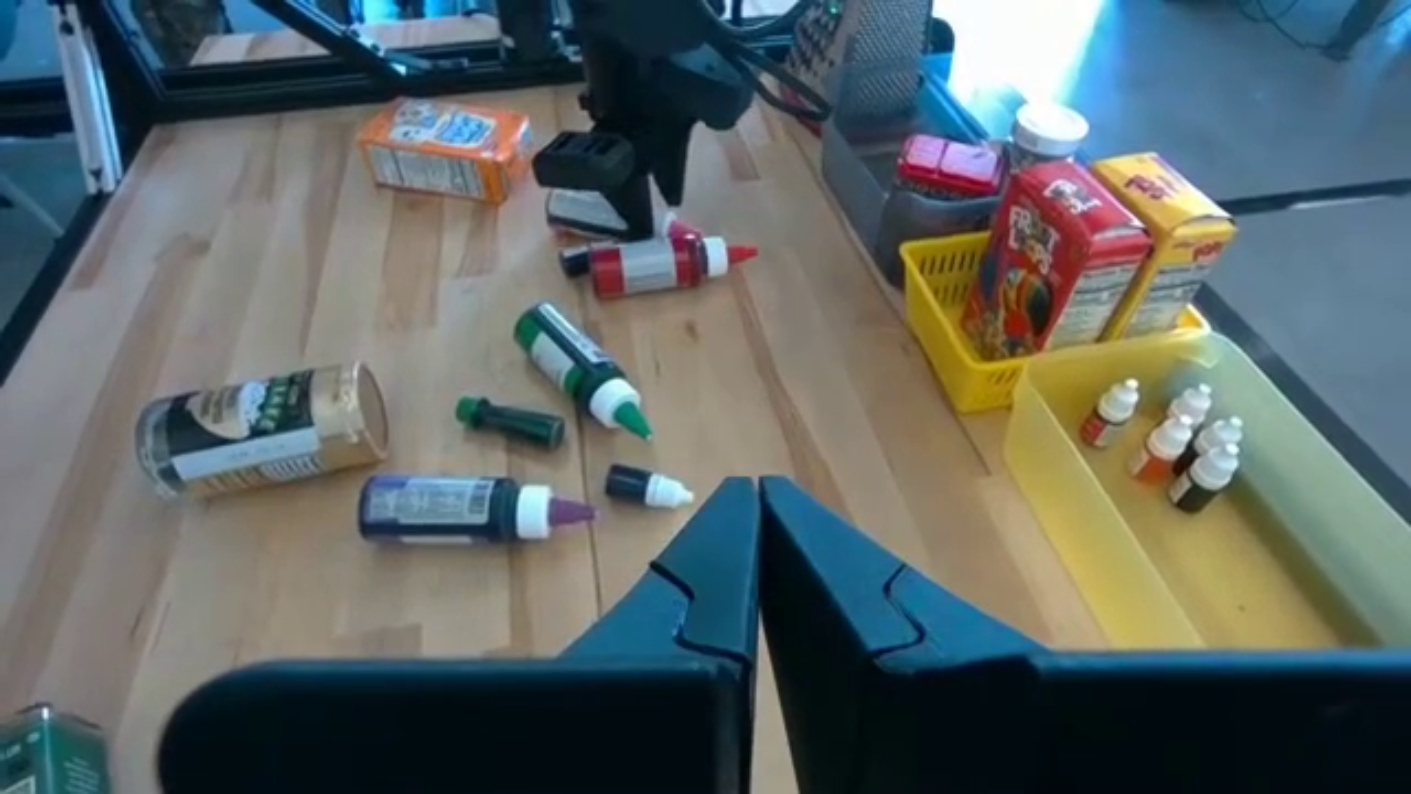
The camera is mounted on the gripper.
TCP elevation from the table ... 250 millimeters
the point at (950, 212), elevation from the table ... 74 millimeters
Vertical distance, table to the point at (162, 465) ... 42 millimeters
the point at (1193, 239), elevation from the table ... 120 millimeters
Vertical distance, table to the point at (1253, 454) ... 34 millimeters
